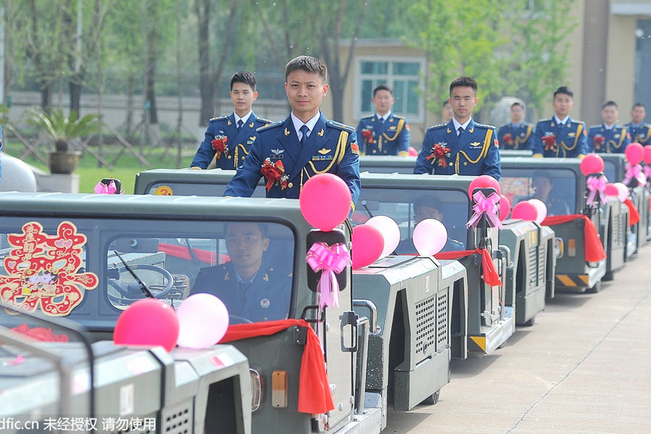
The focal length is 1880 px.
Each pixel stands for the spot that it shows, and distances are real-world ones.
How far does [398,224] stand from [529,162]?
5280 millimetres

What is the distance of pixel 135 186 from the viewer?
1223 centimetres

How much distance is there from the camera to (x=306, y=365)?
698cm

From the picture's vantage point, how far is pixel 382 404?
9.07 m

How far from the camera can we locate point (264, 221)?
23.4 feet

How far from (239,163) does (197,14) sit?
43.1 metres

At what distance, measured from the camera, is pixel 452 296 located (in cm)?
1123

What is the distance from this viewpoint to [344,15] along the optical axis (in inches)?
2429

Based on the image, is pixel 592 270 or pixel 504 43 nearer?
pixel 592 270

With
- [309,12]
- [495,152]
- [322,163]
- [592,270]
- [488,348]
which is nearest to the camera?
[322,163]

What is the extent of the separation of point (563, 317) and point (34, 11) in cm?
3494

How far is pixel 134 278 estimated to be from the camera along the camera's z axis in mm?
7255

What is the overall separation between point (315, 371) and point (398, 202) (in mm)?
5826

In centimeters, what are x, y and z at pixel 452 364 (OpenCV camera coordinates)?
(96, 112, 1425)

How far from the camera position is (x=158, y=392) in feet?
17.3

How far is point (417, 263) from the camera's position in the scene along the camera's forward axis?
406 inches

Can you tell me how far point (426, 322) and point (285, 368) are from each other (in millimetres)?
3158

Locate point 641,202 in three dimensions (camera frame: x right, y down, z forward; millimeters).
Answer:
(4447, -198, 26428)

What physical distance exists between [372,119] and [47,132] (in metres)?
16.4

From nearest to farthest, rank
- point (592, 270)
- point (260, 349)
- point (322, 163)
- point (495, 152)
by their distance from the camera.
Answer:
point (260, 349) < point (322, 163) < point (495, 152) < point (592, 270)

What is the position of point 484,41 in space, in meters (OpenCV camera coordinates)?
(4.47, -4.94, 52.96)

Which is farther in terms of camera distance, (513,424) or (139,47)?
(139,47)

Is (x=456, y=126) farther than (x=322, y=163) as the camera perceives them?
Yes
